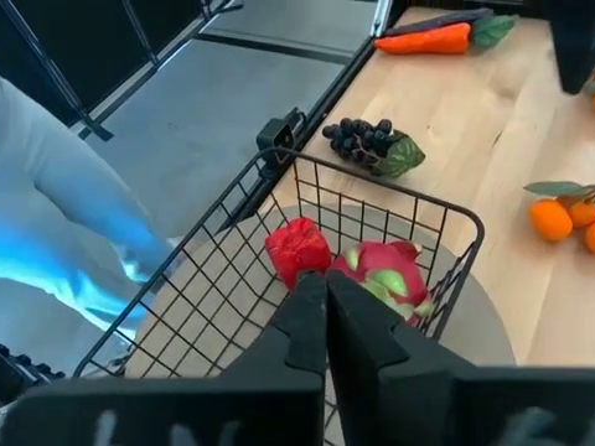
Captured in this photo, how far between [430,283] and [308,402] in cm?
42.3

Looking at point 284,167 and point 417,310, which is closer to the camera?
point 417,310

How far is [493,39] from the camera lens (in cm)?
60.5

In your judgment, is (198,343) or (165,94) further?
(165,94)

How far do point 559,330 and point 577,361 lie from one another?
0.029 m

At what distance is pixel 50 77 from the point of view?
197.6 centimetres

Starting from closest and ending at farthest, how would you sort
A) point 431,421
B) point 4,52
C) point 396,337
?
point 431,421, point 396,337, point 4,52

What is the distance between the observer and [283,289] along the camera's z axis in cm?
44.9

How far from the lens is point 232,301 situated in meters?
0.448

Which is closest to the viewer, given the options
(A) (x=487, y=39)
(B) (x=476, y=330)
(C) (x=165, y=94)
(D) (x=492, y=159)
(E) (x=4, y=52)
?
(B) (x=476, y=330)

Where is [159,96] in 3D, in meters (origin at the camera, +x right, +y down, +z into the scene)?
(-0.811, -0.744, 2.287)

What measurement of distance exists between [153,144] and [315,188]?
1.732 m

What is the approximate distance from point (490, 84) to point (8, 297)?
69.89 inches

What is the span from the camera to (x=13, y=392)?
0.414 meters

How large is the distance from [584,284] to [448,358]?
1.412ft

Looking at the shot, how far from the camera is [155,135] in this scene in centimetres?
207.6

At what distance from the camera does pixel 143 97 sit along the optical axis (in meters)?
2.316

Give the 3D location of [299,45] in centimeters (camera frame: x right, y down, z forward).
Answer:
(0.8, -103.6, 230.5)

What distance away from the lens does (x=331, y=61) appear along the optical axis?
216.0 centimetres

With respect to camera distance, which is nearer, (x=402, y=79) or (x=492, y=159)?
(x=492, y=159)

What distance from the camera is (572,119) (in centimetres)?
52.2

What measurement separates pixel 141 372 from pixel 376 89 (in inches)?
20.21

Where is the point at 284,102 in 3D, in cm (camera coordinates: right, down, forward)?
(-7.0, -62.0, 203.3)
